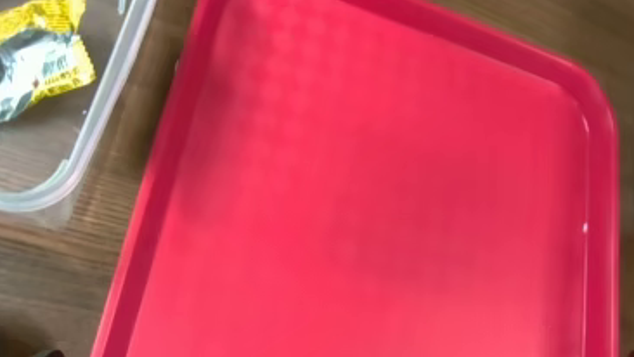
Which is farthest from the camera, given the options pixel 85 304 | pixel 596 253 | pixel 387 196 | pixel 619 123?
pixel 619 123

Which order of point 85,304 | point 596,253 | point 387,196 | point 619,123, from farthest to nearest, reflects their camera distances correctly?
point 619,123 → point 596,253 → point 387,196 → point 85,304

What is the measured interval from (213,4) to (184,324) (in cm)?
17.8

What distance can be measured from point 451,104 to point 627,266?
0.561ft

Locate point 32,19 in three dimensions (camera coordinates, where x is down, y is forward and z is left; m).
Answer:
(-0.075, 0.272, 0.134)

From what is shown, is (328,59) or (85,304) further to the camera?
(328,59)

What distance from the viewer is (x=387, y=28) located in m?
0.370

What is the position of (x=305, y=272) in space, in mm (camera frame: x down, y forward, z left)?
(51, 308, 6)

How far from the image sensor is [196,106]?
316 mm

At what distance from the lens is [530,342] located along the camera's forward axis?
0.339 metres

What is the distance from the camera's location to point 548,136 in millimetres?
388

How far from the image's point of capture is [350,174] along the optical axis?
333 millimetres

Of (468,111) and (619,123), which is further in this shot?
(619,123)

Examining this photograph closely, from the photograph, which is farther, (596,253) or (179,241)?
(596,253)

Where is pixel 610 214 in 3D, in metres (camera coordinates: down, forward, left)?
(0.024, 0.373, -0.202)

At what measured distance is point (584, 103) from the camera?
0.402 meters

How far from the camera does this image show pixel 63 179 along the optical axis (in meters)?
0.239

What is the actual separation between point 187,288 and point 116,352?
44 millimetres

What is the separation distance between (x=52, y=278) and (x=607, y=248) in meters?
0.333

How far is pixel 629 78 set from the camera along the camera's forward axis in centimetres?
43.4

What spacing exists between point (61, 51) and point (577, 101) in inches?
13.36

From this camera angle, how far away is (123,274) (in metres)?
0.267

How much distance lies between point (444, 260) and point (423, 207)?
0.114 ft
